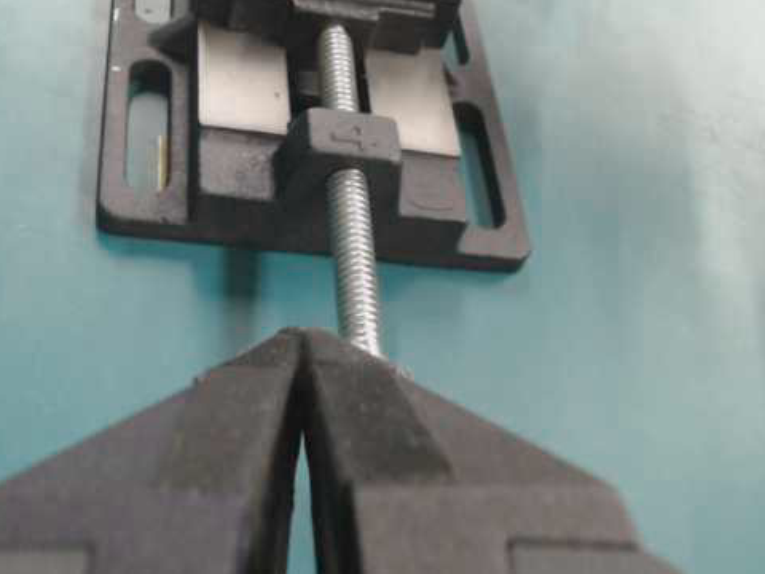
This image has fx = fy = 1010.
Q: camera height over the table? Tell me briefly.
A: The camera is 28.1 centimeters above the table.
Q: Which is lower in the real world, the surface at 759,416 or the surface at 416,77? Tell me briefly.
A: The one that's lower is the surface at 759,416.
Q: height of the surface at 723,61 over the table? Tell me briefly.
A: The surface at 723,61 is 0.0 centimeters above the table.
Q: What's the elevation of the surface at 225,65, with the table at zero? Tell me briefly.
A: Relative to the table, the height of the surface at 225,65 is 2.9 centimeters.
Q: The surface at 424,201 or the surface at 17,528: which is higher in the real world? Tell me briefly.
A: The one that's higher is the surface at 17,528.
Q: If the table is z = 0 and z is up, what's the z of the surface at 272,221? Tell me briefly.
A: Measured up from the table, the surface at 272,221 is at 1.6 centimeters.
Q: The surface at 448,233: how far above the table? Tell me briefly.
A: Measured up from the table, the surface at 448,233 is at 2.1 centimeters.
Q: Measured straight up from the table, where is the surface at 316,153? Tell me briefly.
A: Measured up from the table, the surface at 316,153 is at 5.5 centimeters.
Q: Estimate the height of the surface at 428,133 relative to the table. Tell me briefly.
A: Relative to the table, the height of the surface at 428,133 is 3.1 centimeters.
